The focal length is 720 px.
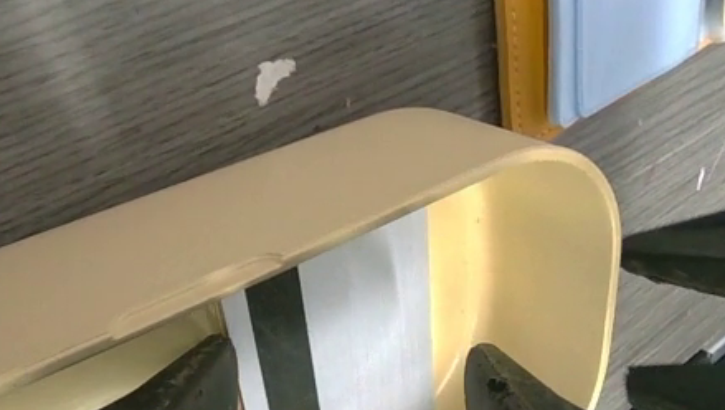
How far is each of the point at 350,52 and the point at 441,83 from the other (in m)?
0.028

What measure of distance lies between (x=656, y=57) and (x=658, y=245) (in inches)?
2.44

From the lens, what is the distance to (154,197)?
123 mm

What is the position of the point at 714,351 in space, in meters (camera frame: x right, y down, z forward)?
(0.163, 0.068, 0.326)

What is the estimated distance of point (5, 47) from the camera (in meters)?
0.111

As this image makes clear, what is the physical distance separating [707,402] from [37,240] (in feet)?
0.488

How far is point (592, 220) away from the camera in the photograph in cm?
15.5

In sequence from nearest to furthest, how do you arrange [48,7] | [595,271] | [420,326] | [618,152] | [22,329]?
[22,329] → [48,7] → [595,271] → [420,326] → [618,152]

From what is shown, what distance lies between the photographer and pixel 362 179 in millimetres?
122

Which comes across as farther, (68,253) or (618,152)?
(618,152)

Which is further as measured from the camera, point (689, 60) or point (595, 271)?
point (689, 60)

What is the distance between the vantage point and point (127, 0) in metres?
0.120

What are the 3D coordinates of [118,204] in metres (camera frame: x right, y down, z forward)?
(-0.045, 0.000, 0.130)

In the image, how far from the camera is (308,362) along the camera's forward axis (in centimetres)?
16.3

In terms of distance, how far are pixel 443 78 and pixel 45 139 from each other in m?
0.089

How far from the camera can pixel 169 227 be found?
0.367 feet

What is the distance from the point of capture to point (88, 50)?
119 mm

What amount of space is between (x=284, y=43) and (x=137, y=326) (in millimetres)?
70

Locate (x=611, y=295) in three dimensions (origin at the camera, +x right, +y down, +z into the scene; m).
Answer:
(0.057, 0.021, 0.161)

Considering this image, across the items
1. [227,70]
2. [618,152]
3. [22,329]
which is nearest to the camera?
[22,329]

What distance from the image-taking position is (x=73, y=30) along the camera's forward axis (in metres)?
0.117

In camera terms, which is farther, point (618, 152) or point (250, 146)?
point (618, 152)

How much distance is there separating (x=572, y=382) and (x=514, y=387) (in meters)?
0.077
